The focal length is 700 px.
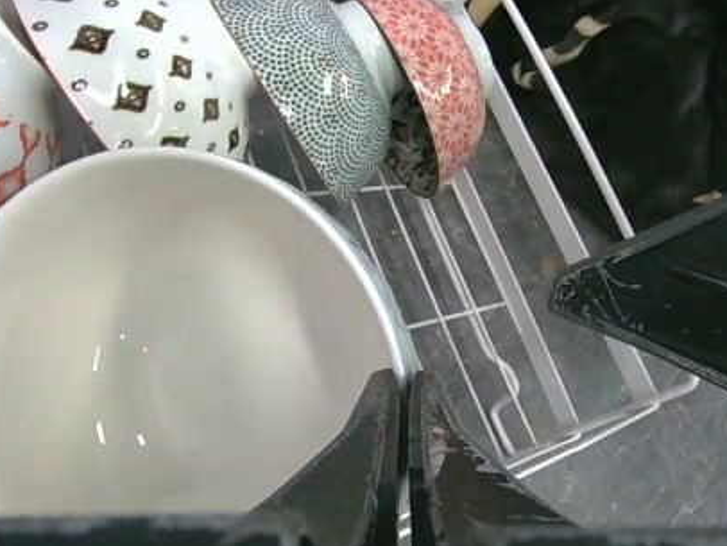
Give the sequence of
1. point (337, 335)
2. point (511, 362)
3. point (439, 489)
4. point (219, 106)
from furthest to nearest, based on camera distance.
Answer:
1. point (511, 362)
2. point (219, 106)
3. point (337, 335)
4. point (439, 489)

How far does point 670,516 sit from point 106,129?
424 mm

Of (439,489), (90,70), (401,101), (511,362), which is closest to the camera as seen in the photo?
(439,489)

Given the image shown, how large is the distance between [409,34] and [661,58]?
231 mm

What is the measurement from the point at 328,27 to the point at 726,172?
1.007 feet

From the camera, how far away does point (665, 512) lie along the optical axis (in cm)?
45.7

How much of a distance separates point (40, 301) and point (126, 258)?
0.070 feet

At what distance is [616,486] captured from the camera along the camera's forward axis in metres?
0.45

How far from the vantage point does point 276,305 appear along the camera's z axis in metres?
0.17

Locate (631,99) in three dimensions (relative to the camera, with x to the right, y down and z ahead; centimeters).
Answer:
(18.4, -11.9, 47.0)

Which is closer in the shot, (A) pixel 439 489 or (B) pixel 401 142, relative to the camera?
(A) pixel 439 489

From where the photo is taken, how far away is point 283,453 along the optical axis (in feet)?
0.58

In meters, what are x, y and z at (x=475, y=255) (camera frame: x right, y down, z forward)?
(0.078, -0.012, 0.483)

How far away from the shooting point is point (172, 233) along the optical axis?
16.9 cm

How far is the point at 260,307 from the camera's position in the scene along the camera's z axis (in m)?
0.17

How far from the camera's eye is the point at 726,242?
6.77 inches

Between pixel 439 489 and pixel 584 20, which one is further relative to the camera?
pixel 584 20

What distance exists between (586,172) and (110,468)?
0.44 m

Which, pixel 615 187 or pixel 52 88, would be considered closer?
pixel 52 88

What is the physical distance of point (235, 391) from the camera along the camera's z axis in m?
0.18

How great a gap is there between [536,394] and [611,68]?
0.752 feet

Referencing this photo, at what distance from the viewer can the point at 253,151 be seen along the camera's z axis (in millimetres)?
432

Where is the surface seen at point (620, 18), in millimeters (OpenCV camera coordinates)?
(174, -172, 463)
